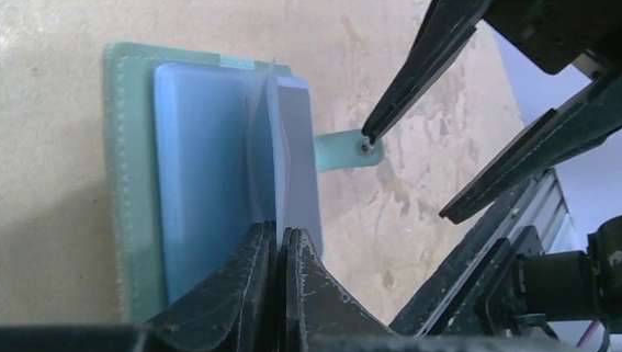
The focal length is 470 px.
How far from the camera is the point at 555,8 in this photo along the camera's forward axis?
171 millimetres

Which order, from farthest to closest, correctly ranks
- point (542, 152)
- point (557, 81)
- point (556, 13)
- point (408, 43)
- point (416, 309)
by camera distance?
point (557, 81)
point (408, 43)
point (416, 309)
point (556, 13)
point (542, 152)

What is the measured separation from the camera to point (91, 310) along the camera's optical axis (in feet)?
0.550

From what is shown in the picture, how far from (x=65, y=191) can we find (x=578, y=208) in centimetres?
72.4

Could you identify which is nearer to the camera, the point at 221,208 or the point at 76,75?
the point at 221,208

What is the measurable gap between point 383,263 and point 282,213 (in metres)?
0.199

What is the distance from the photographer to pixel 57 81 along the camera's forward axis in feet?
0.573

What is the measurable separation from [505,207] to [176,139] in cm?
48.2

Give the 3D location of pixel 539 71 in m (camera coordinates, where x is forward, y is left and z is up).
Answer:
(0.660, -0.320, 0.146)

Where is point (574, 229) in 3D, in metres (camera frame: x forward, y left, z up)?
(0.716, -0.396, -0.081)

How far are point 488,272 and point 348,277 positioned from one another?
21.3cm

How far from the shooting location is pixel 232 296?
0.292ft

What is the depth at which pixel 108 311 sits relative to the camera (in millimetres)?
171

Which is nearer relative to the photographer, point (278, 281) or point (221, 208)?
point (278, 281)

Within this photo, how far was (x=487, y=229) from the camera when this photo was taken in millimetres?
470

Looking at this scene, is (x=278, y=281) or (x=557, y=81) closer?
(x=278, y=281)

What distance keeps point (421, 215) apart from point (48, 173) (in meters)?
0.276

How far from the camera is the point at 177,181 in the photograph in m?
0.115

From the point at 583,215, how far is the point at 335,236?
57.4 cm

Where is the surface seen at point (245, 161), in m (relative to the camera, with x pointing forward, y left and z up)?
(0.135, 0.019, 0.004)

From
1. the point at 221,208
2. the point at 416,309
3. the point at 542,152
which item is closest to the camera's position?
the point at 221,208

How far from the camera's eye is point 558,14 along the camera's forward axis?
17.2cm

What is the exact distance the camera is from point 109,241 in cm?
17.7
